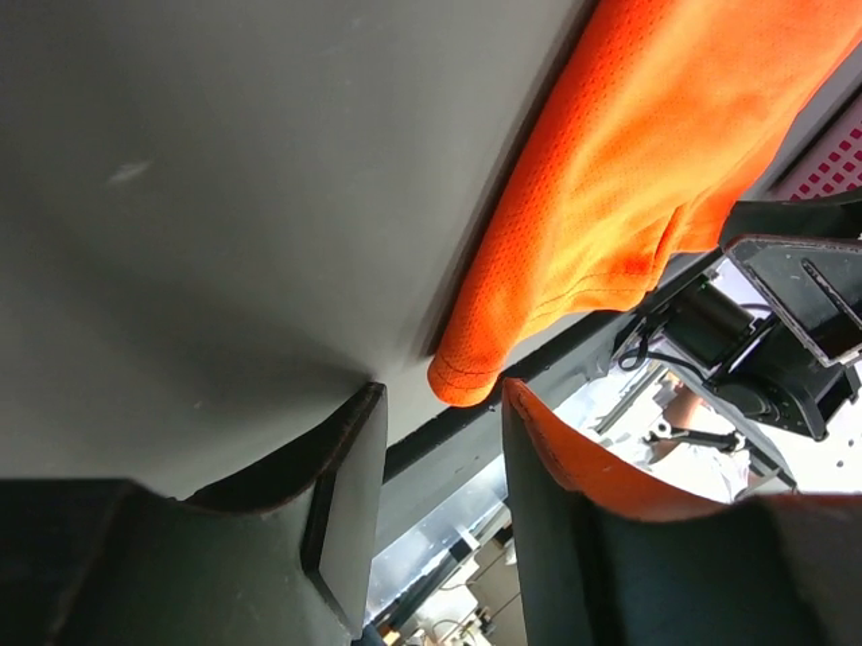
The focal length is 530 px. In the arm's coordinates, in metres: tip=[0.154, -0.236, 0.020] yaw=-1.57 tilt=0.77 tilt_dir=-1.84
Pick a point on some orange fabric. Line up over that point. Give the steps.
Orange fabric: at (675, 101)
Where the gripper would land: (436, 386)
Error right in the image ~ 0.081 m
Error up in the image ~ 0.052 m
Image right, in the arm's axes = (cos(yaw), sin(yaw)) = (cos(-1.57), sin(-1.57)) = (0.001, -1.000)
Image up, in the arm's axes = (-sin(yaw), cos(yaw)) = (1.000, 0.001)
Move = error right * image right + error up * image up = 0.081 * (0.001, -1.000) + 0.052 * (1.000, 0.001) = (0.052, -0.081) m
Goal = tip + move = (0.154, -0.236) + (0.052, -0.081) = (0.206, -0.317) m
Distance to move = sqrt(0.052**2 + (-0.081)**2) = 0.096 m
Lined up to begin with (within 0.02 m)? 0.096 >= 0.02, so no
